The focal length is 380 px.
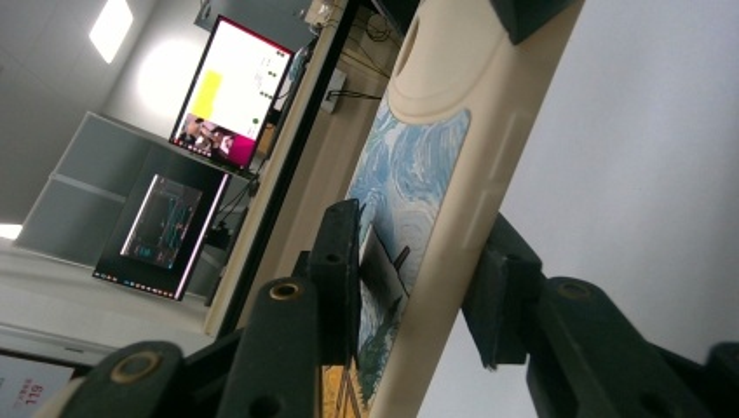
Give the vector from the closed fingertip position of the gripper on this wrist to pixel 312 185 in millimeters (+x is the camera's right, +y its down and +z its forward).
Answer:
(-231, -95, 1367)

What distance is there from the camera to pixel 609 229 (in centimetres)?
19.7

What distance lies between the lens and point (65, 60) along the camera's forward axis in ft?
9.743

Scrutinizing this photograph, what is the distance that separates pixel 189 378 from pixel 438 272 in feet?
0.167

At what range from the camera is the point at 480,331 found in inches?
3.12

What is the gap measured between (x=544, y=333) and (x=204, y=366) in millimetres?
61

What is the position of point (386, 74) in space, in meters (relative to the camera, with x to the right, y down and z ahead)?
(0.072, -0.572, 1.608)

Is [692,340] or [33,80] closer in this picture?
[692,340]

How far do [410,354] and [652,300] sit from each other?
139 mm

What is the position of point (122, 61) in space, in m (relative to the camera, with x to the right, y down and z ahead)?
(-2.251, -1.337, 3.419)

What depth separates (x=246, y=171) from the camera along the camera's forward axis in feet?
5.824

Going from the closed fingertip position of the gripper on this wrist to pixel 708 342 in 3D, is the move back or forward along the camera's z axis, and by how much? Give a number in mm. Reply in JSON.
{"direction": "forward", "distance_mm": 30}

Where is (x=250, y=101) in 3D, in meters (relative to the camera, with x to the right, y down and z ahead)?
(-0.546, -0.487, 1.725)

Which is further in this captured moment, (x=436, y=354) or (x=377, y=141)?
(x=377, y=141)

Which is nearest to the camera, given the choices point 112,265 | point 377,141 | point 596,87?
point 377,141

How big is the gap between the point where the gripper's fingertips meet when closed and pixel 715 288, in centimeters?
13.2

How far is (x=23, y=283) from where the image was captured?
3.950 feet

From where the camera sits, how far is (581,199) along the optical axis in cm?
21.9

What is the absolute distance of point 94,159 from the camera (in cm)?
178.8

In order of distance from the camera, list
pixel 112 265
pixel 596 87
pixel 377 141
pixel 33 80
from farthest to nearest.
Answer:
pixel 33 80 > pixel 112 265 > pixel 596 87 > pixel 377 141

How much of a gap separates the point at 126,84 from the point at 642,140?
414.4cm

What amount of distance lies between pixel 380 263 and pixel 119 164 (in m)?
2.116

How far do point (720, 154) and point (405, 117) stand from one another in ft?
0.500

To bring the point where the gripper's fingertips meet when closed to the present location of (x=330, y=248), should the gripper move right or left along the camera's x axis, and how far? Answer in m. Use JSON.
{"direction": "left", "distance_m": 0.019}

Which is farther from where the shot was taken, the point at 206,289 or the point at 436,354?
the point at 206,289

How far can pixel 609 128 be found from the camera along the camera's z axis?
0.220m

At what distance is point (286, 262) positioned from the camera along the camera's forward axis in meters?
1.432
